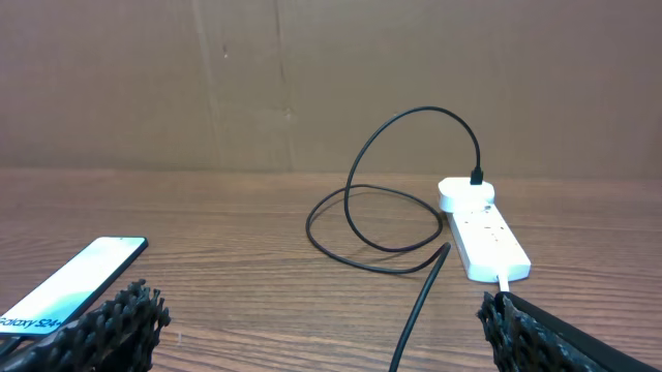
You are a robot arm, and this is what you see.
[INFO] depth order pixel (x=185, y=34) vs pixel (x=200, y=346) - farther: pixel (x=185, y=34)
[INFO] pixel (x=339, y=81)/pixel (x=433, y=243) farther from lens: pixel (x=339, y=81)
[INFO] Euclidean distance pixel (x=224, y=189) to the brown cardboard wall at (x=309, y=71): 10.1 in
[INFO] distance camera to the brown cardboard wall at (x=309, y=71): 22.8 in
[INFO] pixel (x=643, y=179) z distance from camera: 21.9 in
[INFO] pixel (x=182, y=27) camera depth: 22.8 in
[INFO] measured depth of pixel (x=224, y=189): 23.8 in
